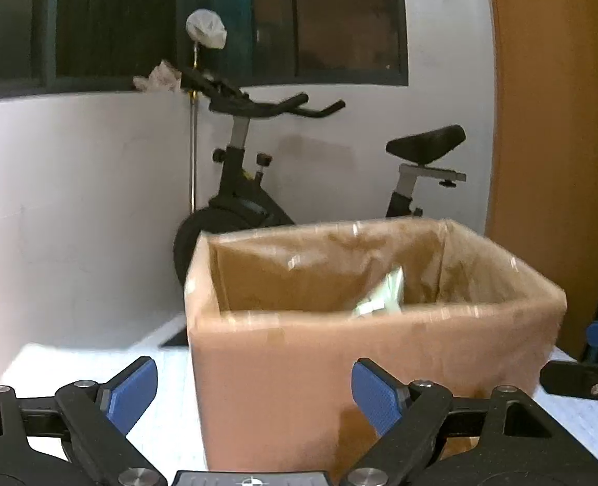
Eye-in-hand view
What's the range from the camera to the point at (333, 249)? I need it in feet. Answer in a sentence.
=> It's roughly 1.4 ft from the lens.
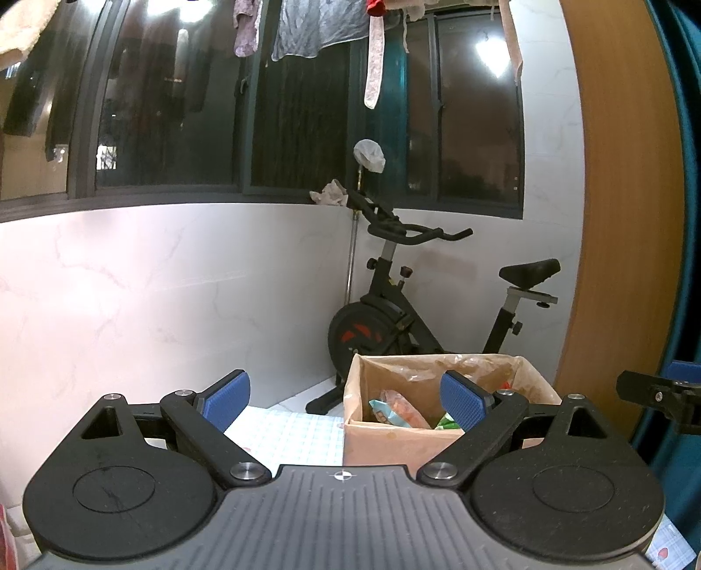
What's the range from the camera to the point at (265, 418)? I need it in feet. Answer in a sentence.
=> It's roughly 2.3 ft from the lens.
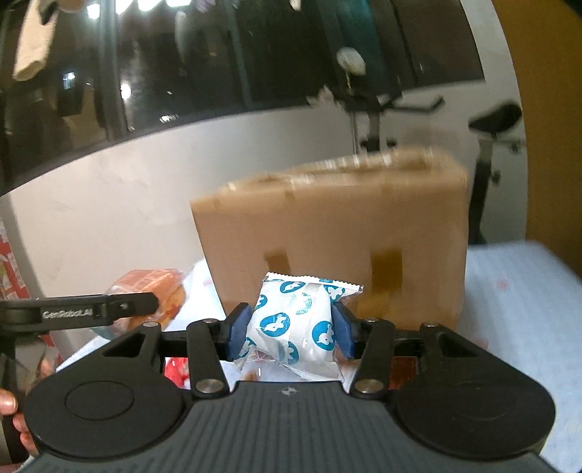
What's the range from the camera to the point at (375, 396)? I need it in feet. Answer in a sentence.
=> It's roughly 0.2 ft from the lens.
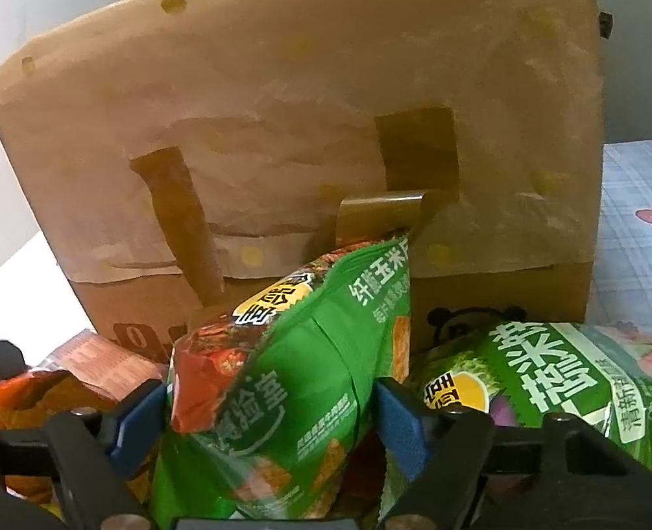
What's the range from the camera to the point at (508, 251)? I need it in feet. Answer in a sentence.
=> It's roughly 0.6 ft from the lens.
